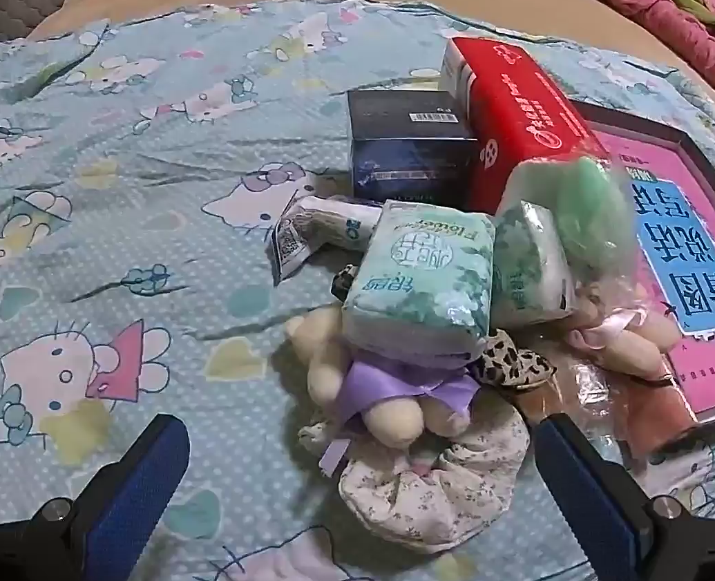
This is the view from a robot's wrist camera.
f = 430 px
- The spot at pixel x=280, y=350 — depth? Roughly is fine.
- Approx. 21 cm
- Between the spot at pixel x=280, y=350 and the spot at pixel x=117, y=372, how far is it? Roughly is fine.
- Approx. 9 cm
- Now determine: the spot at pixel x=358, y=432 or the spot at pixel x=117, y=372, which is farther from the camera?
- The spot at pixel x=117, y=372
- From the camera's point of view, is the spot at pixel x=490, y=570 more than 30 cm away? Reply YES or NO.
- NO
